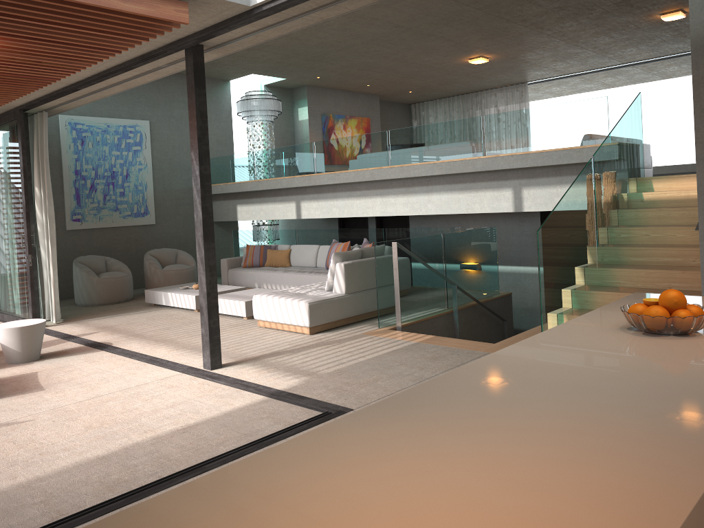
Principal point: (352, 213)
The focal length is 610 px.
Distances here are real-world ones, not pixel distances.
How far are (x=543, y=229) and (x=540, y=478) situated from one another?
436 centimetres

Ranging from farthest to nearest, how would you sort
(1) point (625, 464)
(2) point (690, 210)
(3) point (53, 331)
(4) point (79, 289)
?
(4) point (79, 289) > (3) point (53, 331) > (2) point (690, 210) > (1) point (625, 464)

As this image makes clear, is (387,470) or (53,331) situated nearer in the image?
(387,470)

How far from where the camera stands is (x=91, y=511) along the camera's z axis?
2.99 meters

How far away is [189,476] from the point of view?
3.31m

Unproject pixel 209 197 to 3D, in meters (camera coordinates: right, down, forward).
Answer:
(-1.30, -0.14, 5.52)

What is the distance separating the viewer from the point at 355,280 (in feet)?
23.7

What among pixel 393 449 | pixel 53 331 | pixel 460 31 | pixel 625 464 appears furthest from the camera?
pixel 460 31

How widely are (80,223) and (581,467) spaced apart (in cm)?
1117

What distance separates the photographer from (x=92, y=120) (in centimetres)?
1120

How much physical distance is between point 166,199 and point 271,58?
3533 millimetres

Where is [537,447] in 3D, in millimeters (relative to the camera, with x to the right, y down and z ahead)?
(396, 503, 1300)

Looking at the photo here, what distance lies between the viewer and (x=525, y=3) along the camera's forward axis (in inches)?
360

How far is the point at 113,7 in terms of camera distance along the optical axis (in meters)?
3.85

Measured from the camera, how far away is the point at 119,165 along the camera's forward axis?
11.5 meters

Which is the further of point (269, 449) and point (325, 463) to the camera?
point (269, 449)

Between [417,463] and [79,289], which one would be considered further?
[79,289]

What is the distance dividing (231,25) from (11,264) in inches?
227

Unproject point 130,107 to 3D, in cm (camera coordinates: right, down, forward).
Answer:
(-430, -204, 1177)

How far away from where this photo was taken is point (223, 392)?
487 cm

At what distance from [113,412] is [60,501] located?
1398 mm

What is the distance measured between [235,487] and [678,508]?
0.80 metres

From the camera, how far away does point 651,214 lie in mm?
6387
